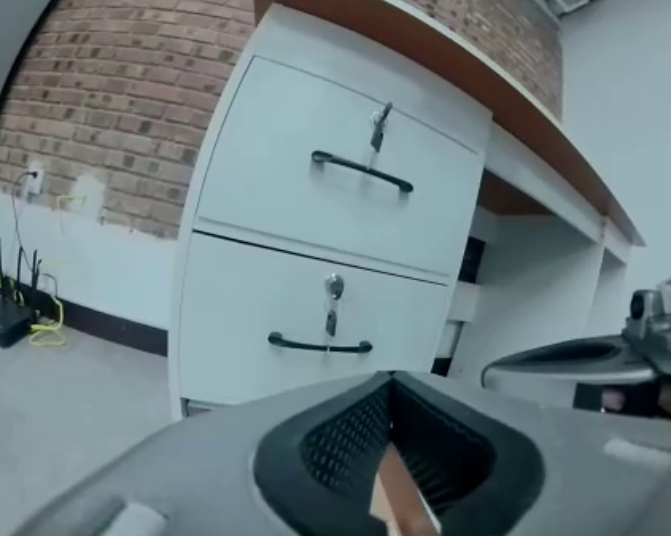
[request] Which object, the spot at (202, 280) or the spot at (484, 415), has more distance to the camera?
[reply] spot at (202, 280)
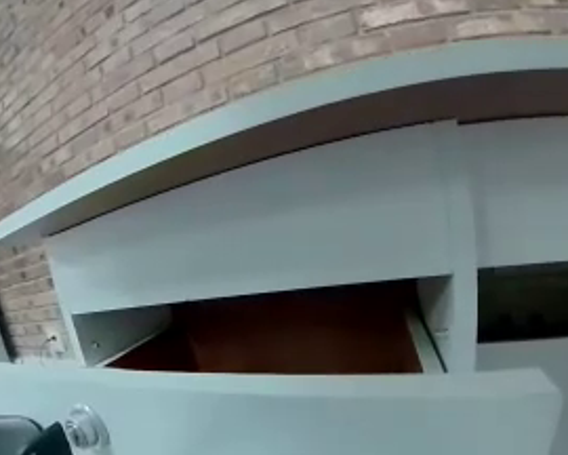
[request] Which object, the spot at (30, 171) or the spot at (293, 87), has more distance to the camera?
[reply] spot at (30, 171)
